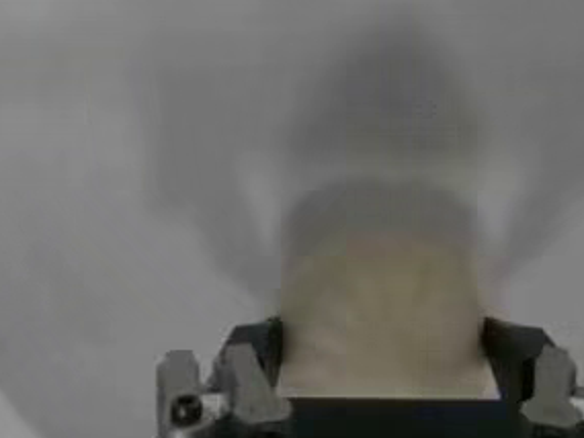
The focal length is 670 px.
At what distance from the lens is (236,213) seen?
242mm

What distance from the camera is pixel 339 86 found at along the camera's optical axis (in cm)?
23.5

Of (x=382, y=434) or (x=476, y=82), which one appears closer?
(x=382, y=434)

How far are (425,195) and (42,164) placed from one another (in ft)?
0.441

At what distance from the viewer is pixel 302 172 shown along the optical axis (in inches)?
9.42

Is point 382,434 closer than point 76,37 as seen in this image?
Yes

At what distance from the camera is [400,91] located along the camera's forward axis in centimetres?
23.5

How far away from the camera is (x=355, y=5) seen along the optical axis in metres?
0.232

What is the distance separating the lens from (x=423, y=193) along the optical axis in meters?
0.240

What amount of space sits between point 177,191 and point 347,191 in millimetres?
60

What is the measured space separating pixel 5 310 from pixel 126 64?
9.4 cm

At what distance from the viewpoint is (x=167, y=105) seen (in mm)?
237

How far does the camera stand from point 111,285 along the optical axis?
24.5cm

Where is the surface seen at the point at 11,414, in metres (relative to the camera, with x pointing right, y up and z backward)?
(-0.094, -0.066, -0.241)

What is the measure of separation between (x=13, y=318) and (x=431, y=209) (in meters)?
0.150

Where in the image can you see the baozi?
[384, 299]

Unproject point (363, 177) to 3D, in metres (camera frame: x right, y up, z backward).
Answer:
(0.026, 0.015, -0.239)
